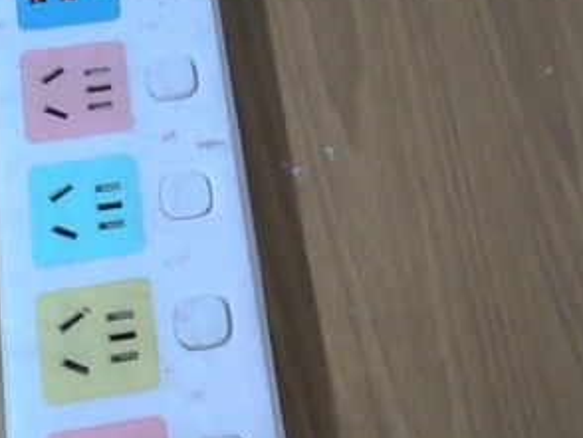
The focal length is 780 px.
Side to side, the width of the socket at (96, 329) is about 1.3in.
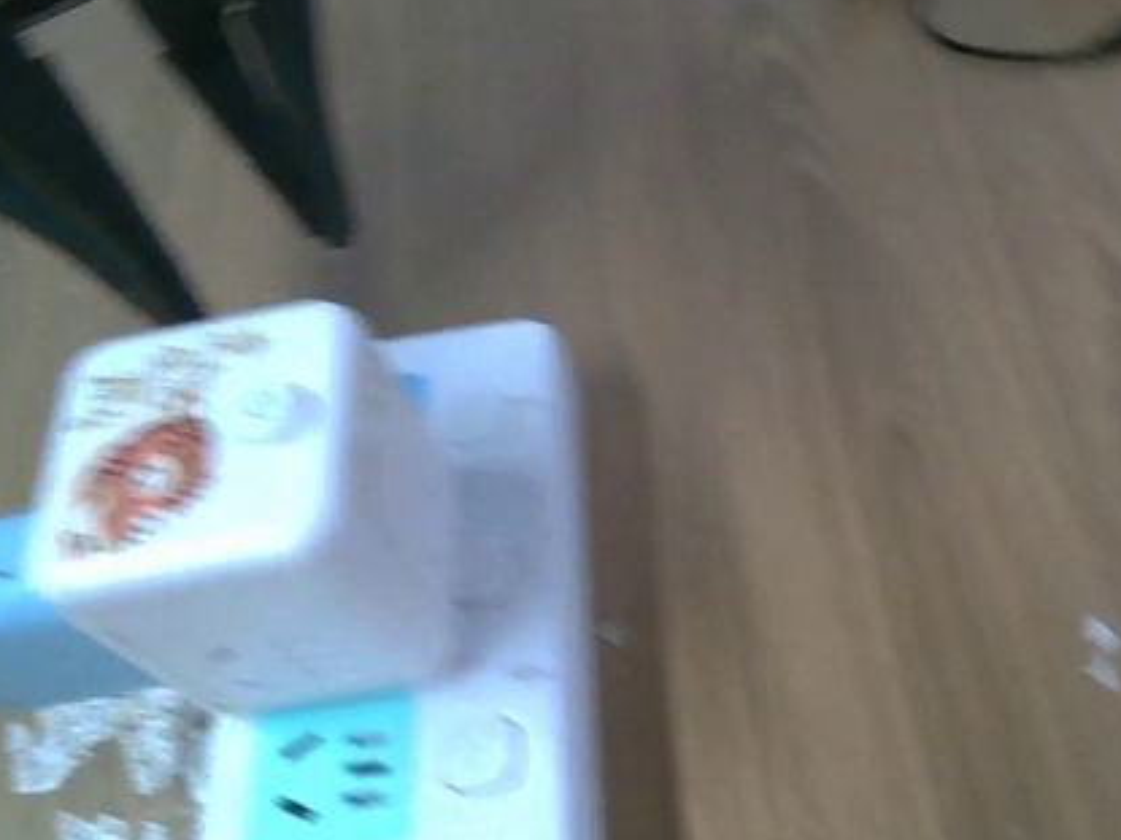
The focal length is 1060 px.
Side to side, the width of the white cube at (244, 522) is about 3.0in.
